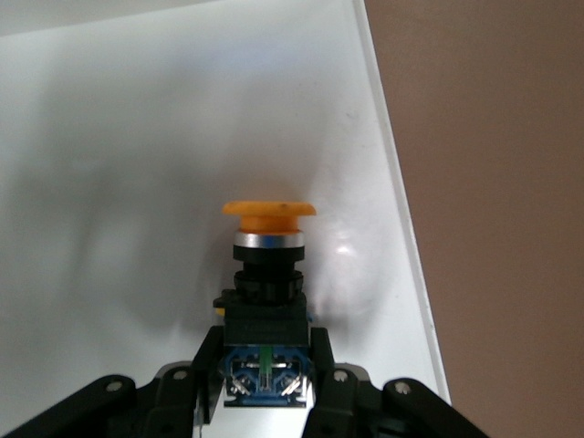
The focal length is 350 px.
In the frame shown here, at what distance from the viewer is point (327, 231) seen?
0.17 meters

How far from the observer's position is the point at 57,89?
0.537 feet

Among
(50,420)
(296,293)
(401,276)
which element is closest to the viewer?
(50,420)

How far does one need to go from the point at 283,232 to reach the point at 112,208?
8.5cm

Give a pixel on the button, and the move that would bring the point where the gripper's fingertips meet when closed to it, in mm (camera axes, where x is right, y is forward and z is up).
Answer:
(265,300), offset (-1, -26, 28)

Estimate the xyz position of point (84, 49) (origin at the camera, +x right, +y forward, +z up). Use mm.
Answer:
(-99, 165, 81)

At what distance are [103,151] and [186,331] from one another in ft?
0.30

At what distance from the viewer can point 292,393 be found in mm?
139

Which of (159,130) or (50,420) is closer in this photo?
(50,420)

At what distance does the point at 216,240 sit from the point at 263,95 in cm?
7.2

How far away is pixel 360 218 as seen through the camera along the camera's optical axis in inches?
6.51

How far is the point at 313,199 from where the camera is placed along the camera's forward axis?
16.6cm

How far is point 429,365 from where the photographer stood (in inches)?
6.42

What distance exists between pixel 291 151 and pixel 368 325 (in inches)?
3.49

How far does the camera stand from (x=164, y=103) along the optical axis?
166 mm

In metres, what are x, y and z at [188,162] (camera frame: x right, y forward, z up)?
(-0.050, 0.165, 0.027)

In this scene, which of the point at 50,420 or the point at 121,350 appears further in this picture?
the point at 121,350

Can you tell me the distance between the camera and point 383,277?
0.16 meters
